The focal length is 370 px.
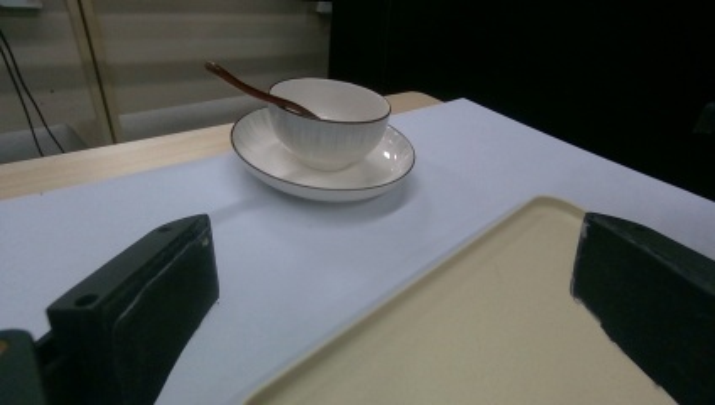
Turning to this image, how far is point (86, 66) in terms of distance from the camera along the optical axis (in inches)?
46.04

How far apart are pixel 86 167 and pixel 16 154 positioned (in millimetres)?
1157

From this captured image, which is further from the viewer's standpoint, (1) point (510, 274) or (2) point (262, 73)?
(2) point (262, 73)

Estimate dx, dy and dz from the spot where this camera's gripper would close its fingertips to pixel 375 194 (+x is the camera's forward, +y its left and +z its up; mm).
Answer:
(208, -6, 14)

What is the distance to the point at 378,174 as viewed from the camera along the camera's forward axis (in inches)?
14.54

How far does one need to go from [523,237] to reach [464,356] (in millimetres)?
155

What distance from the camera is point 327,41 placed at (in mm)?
1967

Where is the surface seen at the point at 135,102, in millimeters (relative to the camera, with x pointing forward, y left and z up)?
(1352, 827, 375)

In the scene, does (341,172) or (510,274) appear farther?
(341,172)

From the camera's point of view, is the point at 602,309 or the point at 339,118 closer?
the point at 602,309

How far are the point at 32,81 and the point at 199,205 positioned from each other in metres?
1.196

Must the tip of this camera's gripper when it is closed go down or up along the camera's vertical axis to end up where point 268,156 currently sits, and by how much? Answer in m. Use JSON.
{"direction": "up", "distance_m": 0.055}

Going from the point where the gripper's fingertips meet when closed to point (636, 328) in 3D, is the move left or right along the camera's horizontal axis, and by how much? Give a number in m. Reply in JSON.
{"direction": "right", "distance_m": 0.046}

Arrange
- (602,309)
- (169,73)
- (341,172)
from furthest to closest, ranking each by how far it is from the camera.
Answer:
1. (169,73)
2. (341,172)
3. (602,309)

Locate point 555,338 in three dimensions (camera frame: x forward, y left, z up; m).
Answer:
(0.242, -0.132, -0.090)

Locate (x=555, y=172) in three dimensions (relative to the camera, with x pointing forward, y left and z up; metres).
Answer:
(0.464, -0.252, 0.038)

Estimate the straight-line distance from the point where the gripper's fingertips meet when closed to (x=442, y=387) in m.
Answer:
0.134

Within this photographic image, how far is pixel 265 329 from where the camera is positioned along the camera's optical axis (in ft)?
0.714

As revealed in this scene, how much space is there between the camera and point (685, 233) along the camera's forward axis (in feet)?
1.275

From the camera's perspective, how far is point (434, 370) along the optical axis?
8.20 inches

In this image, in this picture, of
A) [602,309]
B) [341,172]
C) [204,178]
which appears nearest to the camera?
[602,309]

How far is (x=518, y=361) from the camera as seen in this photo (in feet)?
0.730

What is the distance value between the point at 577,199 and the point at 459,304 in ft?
0.830

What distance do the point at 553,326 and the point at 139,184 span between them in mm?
343

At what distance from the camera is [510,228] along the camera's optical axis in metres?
0.337

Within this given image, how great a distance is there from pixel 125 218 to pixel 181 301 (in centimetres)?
24.8

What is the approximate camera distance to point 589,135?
1.133 metres
